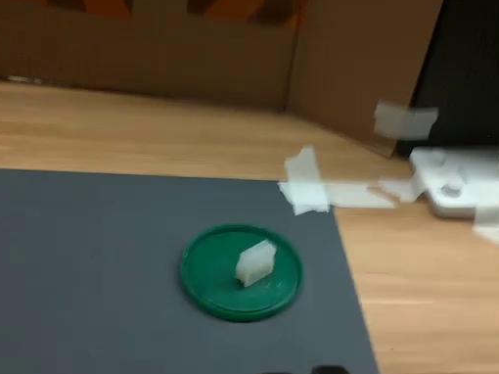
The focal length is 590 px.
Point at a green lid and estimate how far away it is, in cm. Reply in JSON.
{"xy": [212, 271], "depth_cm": 41.2}
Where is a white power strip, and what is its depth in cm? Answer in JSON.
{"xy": [476, 183], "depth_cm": 52.4}
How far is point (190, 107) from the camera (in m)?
0.59
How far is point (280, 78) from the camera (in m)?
0.59
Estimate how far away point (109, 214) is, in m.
0.45
